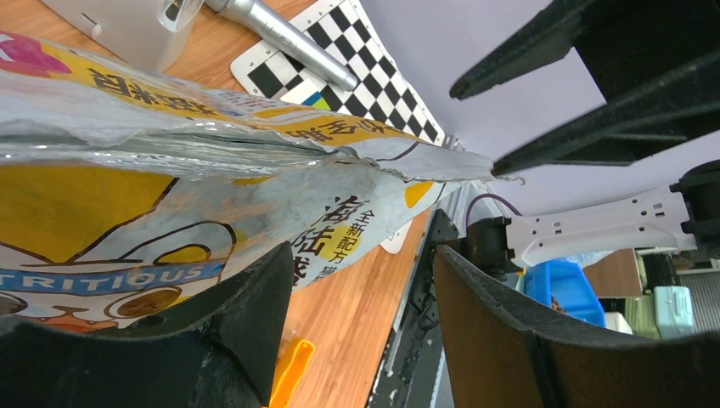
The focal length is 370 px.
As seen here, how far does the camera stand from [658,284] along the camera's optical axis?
352.1 centimetres

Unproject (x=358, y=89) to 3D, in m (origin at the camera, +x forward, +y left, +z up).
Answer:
(0.586, 0.013, 0.188)

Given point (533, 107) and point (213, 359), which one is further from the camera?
point (533, 107)

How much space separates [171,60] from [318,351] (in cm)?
34.0

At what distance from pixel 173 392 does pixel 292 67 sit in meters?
0.487

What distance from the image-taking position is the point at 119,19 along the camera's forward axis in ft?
0.985

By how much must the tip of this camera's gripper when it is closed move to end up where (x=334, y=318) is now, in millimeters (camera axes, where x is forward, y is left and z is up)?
(294, 38, -116)

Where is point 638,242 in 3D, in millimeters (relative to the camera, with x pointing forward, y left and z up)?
(417, -312, -40)

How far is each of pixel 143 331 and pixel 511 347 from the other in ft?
0.224

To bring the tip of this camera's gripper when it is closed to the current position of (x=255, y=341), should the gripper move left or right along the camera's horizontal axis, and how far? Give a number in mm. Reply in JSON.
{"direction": "left", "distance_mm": 28}

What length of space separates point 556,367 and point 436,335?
0.556m

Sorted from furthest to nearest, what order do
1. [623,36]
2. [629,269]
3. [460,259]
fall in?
[629,269] → [623,36] → [460,259]

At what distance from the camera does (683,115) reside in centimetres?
11.7

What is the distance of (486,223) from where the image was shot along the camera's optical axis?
54.1 centimetres

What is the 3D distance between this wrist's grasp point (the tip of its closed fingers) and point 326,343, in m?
0.314

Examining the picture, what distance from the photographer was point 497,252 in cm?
51.3

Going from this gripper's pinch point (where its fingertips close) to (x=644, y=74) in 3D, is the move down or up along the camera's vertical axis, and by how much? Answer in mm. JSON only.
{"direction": "up", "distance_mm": 74}

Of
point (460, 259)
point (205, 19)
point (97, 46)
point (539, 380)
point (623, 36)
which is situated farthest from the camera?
point (205, 19)

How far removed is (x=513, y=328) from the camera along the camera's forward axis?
0.072m

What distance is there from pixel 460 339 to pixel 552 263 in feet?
2.803

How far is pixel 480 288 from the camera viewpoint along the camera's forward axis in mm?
98

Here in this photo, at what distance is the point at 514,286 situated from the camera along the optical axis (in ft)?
2.731

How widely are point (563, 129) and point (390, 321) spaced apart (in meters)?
0.432

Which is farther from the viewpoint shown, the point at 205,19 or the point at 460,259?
the point at 205,19

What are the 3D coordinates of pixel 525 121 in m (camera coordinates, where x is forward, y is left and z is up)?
(0.731, -0.317, 0.171)

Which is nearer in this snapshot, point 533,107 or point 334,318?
point 334,318

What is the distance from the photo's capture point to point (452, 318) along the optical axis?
0.117m
